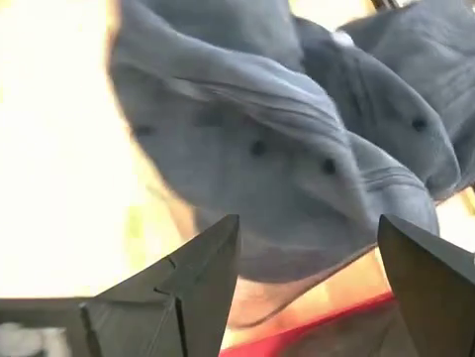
In gripper coordinates, the offset from the fingertips to the caps seen at (x=288, y=149) is 1.0 cm left, 1.3 cm up and 6.0 cm forward.
